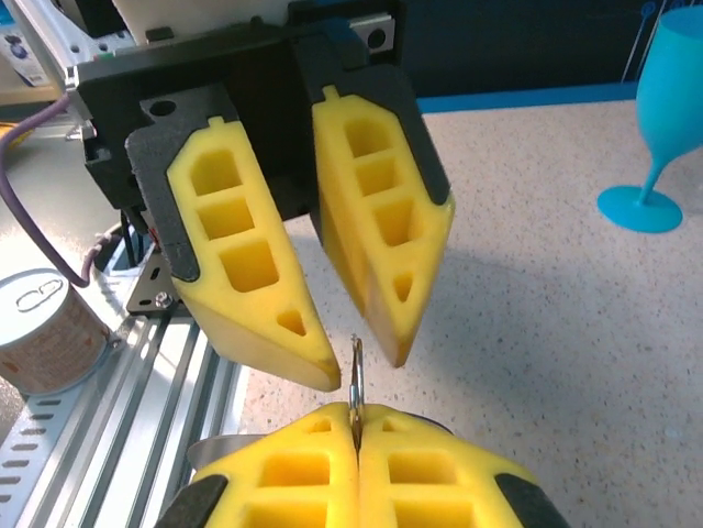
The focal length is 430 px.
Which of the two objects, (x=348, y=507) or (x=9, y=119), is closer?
(x=348, y=507)

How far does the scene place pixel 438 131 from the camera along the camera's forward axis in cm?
55.9

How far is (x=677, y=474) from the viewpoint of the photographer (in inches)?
9.91

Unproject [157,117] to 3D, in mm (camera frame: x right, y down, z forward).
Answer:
(-47, -37, 103)

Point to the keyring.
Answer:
(357, 369)

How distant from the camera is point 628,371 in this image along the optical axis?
30.0cm

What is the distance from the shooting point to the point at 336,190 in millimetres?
107

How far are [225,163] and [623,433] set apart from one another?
0.962 feet

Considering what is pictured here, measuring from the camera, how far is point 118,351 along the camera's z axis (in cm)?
34.5

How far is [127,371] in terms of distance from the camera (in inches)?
13.05

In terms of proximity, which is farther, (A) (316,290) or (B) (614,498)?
(A) (316,290)

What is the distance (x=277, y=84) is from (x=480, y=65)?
1.958 feet

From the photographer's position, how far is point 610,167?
47.3 cm

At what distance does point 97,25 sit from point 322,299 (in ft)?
0.798

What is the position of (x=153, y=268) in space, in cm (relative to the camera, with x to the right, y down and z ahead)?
(-18.7, 0.0, 40.1)

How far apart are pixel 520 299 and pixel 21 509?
37.6cm

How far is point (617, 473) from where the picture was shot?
0.255 metres

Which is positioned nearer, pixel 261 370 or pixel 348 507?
pixel 348 507
